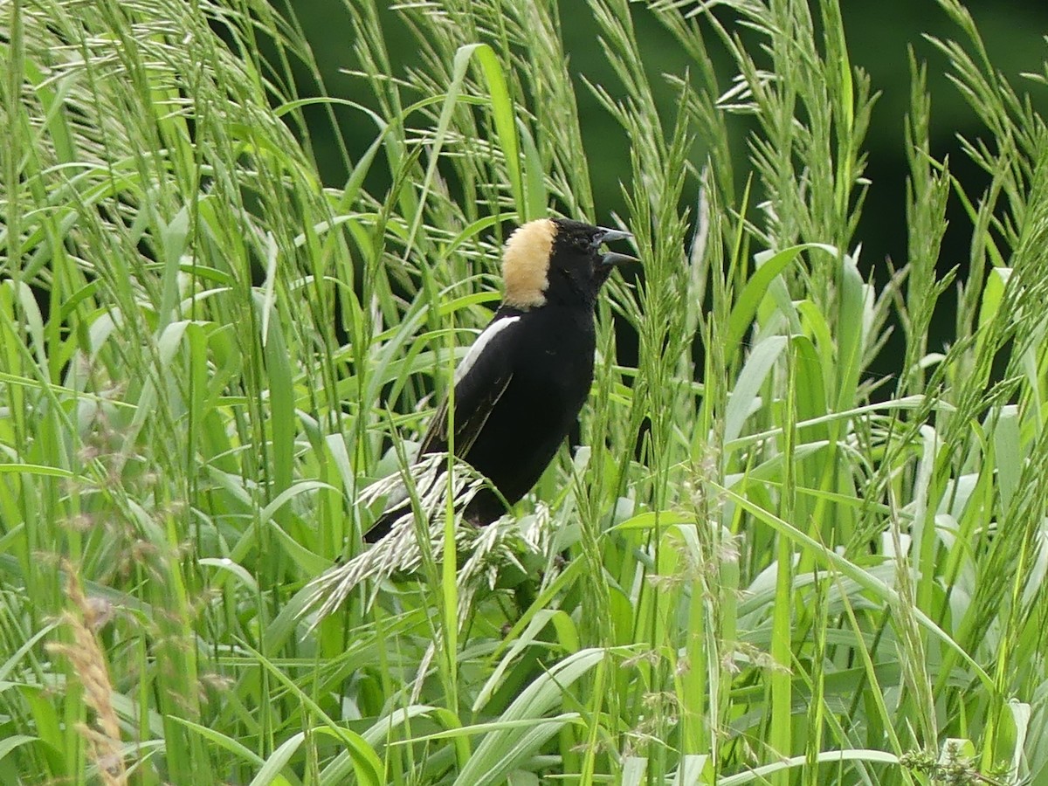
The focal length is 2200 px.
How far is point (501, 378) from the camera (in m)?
1.018
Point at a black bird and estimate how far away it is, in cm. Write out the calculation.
Position in the image: (525, 366)
Endpoints: (465, 517), (585, 224)
Size in pixels = √((585 − 465)² + (517 − 224)²) = 317 px
Actual size ≈ 14.7 cm
Depth = focal length × actual size ÷ size in pixels = 2200 × 14.7 ÷ 317 = 102.0 cm
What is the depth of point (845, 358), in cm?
81.0
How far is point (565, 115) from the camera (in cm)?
80.4
